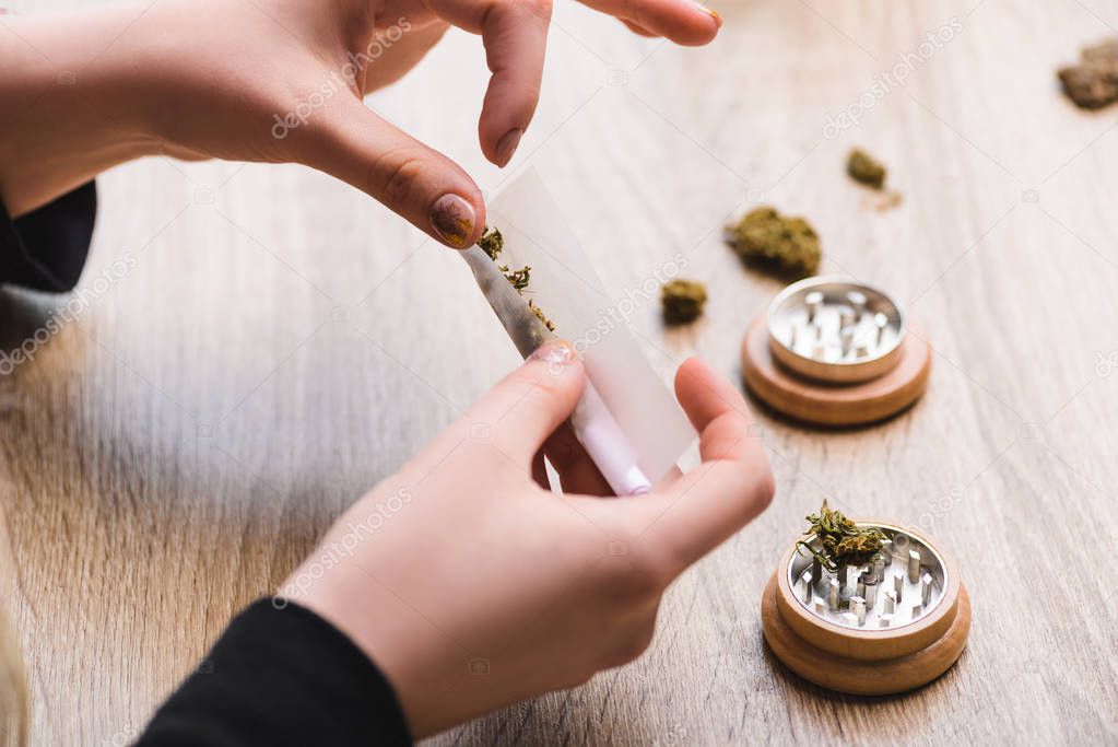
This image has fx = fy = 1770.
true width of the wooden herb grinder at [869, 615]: 5 centimetres
